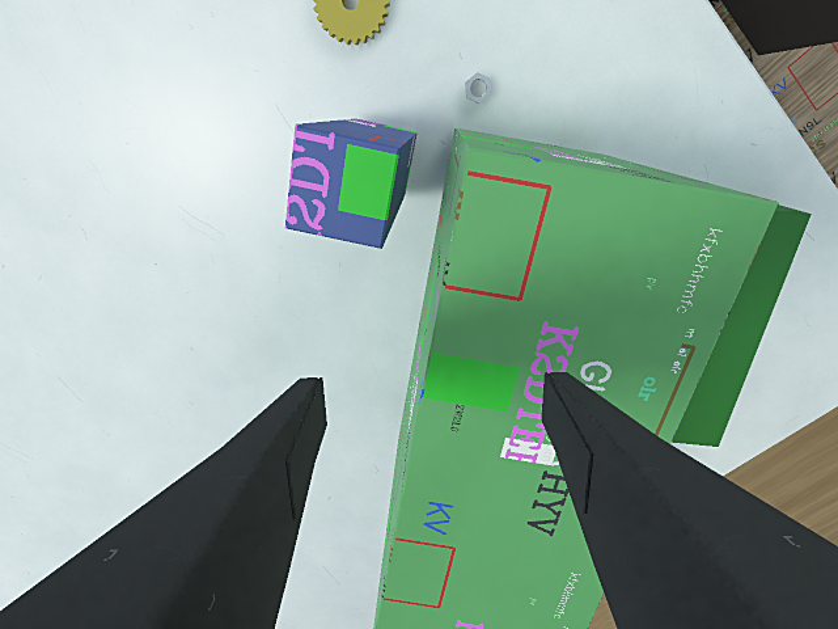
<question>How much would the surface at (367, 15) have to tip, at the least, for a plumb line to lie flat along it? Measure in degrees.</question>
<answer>90</answer>
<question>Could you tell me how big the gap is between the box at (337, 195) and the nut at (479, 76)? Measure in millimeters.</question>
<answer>31</answer>
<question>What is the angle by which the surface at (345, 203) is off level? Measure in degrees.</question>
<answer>0</answer>
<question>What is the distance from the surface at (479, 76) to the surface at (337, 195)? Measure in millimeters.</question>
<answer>133</answer>
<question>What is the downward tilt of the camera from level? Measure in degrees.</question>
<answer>67</answer>
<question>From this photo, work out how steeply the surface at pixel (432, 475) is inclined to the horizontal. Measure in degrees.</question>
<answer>0</answer>
